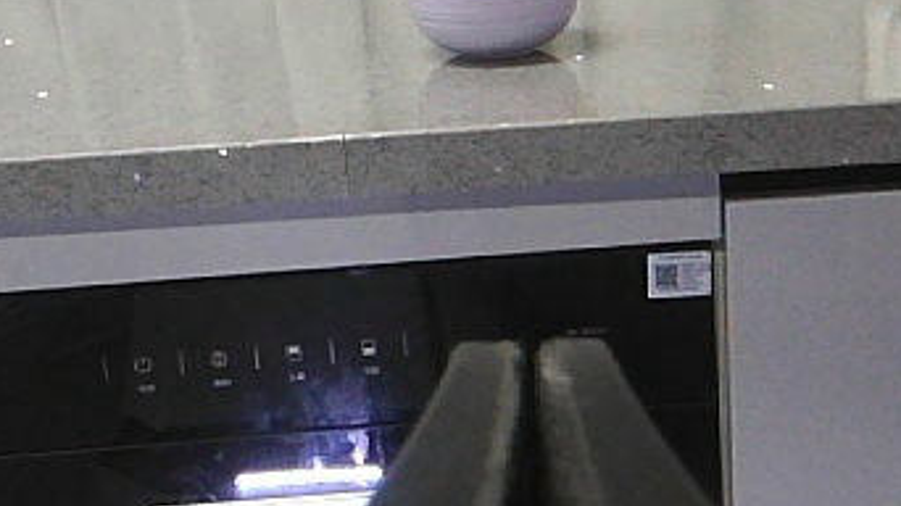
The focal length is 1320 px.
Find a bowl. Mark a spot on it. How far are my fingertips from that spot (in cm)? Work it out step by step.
Where the fingertips would meet: at (535, 439), depth: about 12.0 cm
Bowl: at (486, 9), depth: about 89.7 cm
Forward = object depth - fingertip depth = 89.7 - 12.0 = 77.7 cm
Right of the fingertips: about -3.3 cm
Down from the fingertips: about -9.9 cm
Distance = sqrt(forward^2 + right^2 + down^2) = sqrt(77.7^2 + (-3.3)^2 + (-9.9)^2) = 78.4 cm
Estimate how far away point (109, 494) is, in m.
0.855
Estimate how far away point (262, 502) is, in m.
0.860
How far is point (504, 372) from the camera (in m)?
0.109
